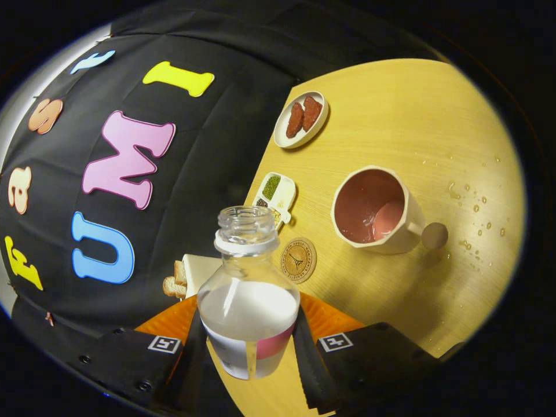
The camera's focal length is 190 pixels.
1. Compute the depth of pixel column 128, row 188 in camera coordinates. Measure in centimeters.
49.3
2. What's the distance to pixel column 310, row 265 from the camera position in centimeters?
32.8
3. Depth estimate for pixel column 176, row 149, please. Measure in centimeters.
55.6
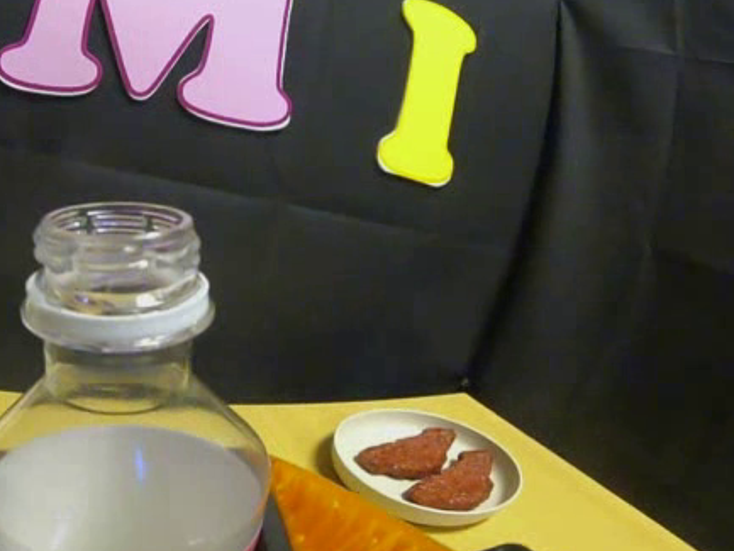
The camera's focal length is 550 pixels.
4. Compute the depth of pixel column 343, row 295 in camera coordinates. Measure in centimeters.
77.1
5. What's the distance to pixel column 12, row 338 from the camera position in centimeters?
49.1
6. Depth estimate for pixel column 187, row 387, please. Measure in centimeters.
10.2
